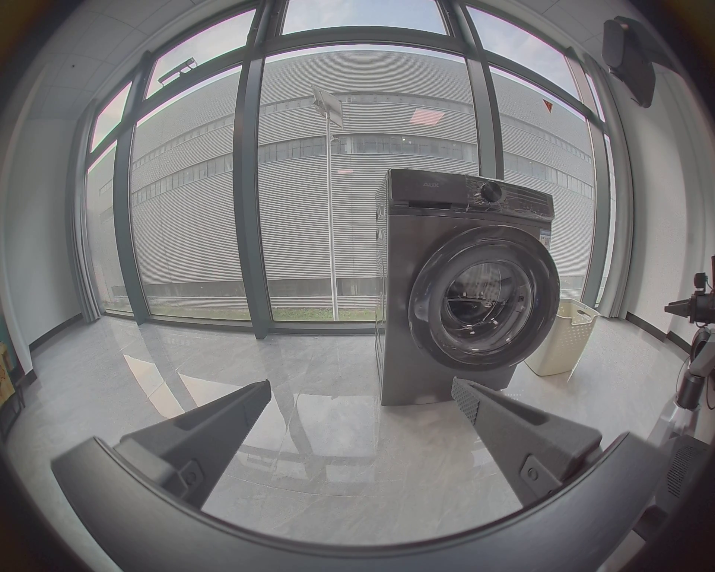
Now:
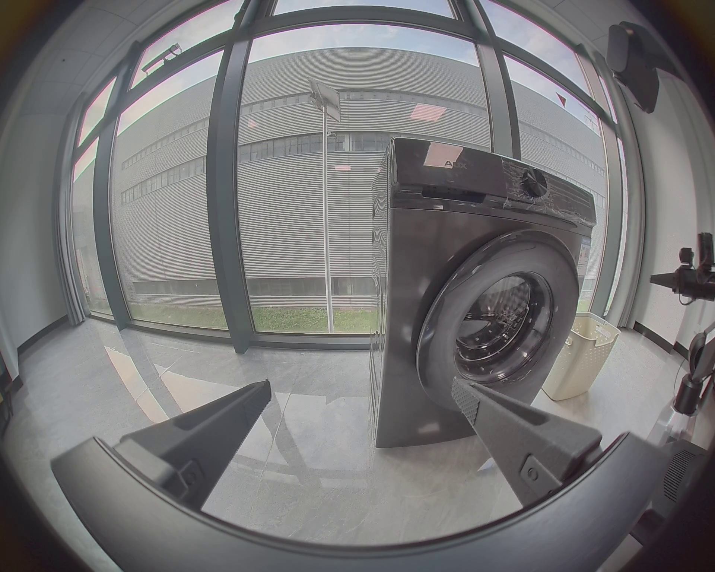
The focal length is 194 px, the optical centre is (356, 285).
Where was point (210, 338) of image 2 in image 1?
[231, 327]
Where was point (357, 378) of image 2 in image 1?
[364, 355]
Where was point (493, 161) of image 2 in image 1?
[459, 179]
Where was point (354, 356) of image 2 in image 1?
[362, 339]
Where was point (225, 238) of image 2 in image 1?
[249, 237]
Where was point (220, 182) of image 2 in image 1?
[245, 189]
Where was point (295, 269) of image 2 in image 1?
[310, 264]
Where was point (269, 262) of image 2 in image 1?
[286, 258]
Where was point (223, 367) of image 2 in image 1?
[244, 351]
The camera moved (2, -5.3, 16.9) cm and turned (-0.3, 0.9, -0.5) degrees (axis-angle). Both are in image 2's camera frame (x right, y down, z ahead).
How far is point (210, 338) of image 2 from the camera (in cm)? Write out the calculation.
Same point in image 1: (231, 327)
Lens distortion: too large to triangulate
Estimated depth: about 105.6 cm
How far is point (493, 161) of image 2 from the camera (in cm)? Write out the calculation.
Same point in image 1: (459, 179)
Lens distortion: too large to triangulate
Estimated depth: about 26.5 cm
